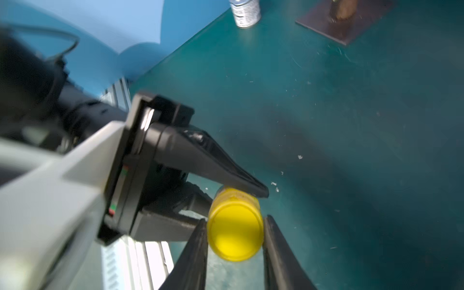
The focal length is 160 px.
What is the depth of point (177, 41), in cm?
53.3
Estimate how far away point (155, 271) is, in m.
0.267
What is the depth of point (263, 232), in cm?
8.8
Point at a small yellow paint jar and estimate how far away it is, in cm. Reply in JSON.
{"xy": [232, 199], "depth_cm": 9.1}
